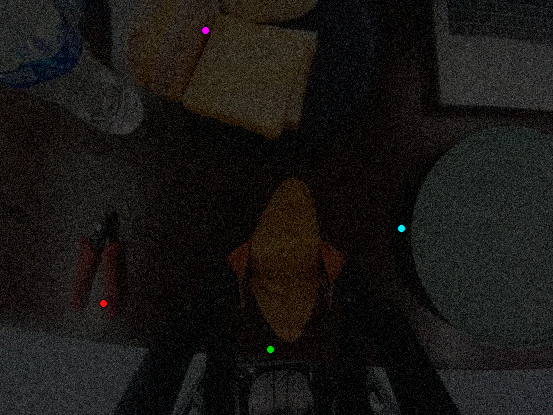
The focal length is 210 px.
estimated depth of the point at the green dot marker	9.4 in
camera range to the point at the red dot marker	9.5 in
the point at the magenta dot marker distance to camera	8.2 in
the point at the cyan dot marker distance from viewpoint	9.5 in
